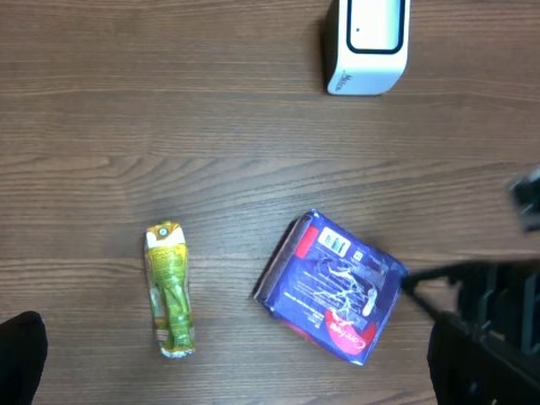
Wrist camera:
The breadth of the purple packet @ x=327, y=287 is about 13.4 centimeters.
